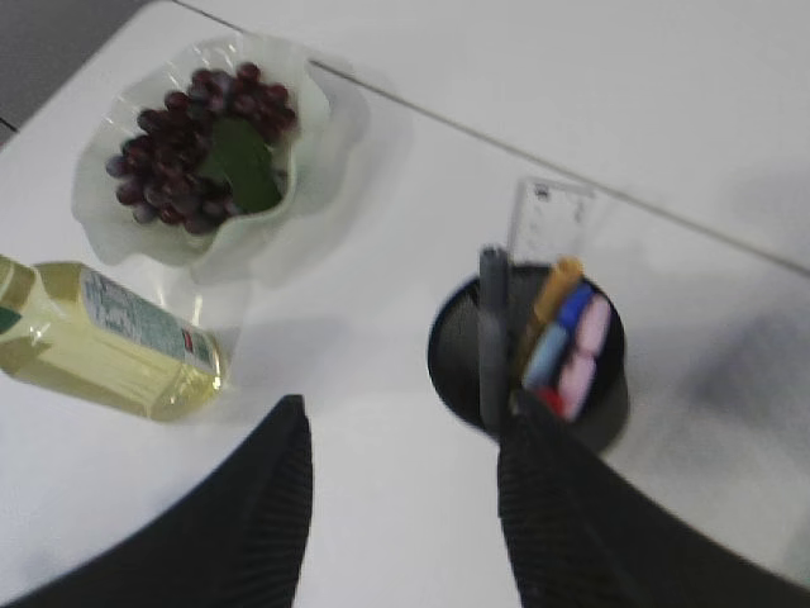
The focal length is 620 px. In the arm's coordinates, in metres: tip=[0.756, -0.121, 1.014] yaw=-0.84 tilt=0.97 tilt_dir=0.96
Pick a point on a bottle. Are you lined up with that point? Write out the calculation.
Bottle: pixel (80, 336)
Going straight down, the gripper lands at: (538, 543)
Gap right in the picture ≈ -0.214 m
Gap up in the picture ≈ 0.100 m
Picture right, in the arm's axes = (cos(yaw), sin(yaw)) = (cos(-0.84), sin(-0.84)) = (0.667, -0.745)
Picture up, in the arm's axes = (-sin(yaw), cos(yaw)) = (0.745, 0.667)
Move = gap right · picture right + gap up · picture up = -0.214 · (0.667, -0.745) + 0.100 · (0.745, 0.667) = (-0.068, 0.226) m
New position = tip + move = (0.756, -0.121) + (-0.068, 0.226) = (0.688, 0.105) m
Length of the move = √((-0.068)² + 0.226²) = 0.236 m
Lined up (within 0.02 m)? 0.236 ≥ 0.02, so no
